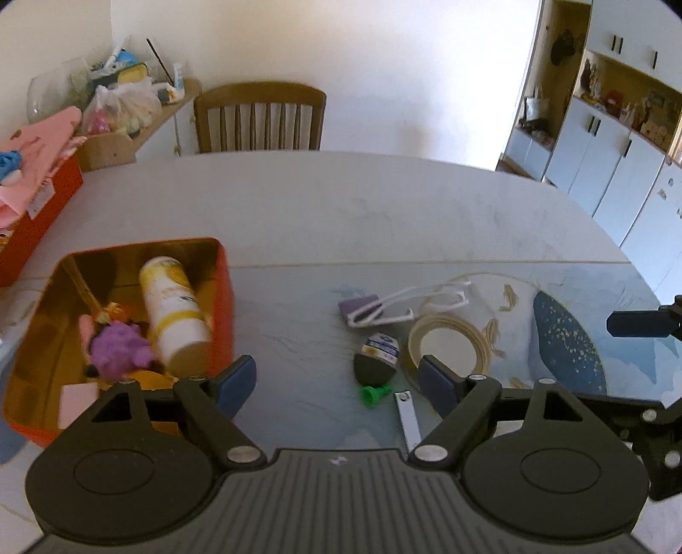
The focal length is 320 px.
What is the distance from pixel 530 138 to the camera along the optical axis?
2.257 metres

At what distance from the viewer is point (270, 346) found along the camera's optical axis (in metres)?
0.266

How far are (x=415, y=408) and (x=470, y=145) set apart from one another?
132.9 centimetres

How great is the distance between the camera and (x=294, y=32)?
2.695ft

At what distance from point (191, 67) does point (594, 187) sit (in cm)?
253.5

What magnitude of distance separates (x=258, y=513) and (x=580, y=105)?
2.811 meters

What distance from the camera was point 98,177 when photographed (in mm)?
463

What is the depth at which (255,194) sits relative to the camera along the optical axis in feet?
1.414

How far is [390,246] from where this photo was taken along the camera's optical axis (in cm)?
37.5

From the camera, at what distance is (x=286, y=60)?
2.936ft

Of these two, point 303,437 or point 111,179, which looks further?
point 111,179

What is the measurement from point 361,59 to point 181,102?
62.8cm

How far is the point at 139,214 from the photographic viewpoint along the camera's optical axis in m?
0.384

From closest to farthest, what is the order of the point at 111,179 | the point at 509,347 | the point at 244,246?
the point at 509,347 → the point at 244,246 → the point at 111,179

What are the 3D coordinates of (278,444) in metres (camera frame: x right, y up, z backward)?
(-0.043, -0.116, -0.207)

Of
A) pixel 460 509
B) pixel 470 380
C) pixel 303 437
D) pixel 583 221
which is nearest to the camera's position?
pixel 460 509

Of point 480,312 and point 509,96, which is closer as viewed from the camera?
point 480,312

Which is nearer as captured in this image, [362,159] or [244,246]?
[244,246]

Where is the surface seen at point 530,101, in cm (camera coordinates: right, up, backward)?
(180.1, 169.3, -219.5)

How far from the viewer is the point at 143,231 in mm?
359

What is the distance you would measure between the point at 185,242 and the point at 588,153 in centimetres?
262.1

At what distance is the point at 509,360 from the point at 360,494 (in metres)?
0.284

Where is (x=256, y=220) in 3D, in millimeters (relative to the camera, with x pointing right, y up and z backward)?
(-101, 79, -388)
